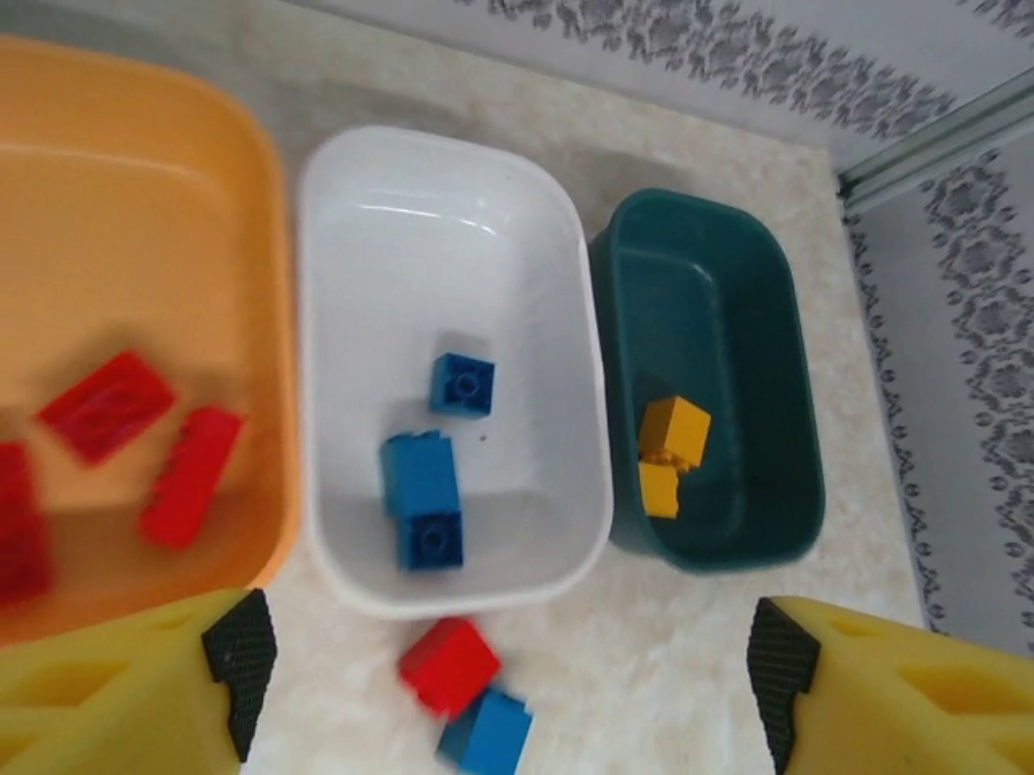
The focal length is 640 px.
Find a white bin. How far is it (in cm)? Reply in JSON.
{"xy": [440, 246], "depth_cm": 40.0}
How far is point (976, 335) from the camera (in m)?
0.592
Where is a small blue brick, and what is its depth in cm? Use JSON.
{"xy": [461, 380], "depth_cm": 36.9}
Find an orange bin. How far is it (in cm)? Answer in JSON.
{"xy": [146, 210], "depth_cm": 32.4}
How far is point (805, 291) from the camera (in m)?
0.571
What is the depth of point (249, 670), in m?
0.088
